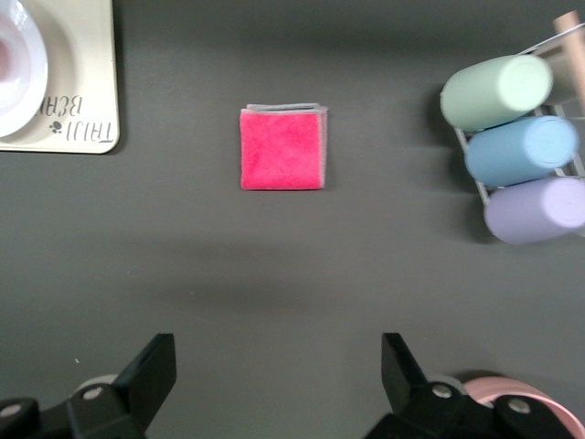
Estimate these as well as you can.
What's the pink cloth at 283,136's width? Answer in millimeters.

Roughly 120 millimeters.

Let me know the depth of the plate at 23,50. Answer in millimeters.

Roughly 533 millimeters.

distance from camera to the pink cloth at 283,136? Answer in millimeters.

Roughly 501 millimeters.

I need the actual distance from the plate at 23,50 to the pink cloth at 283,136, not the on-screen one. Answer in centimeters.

Roughly 42.1 centimeters.

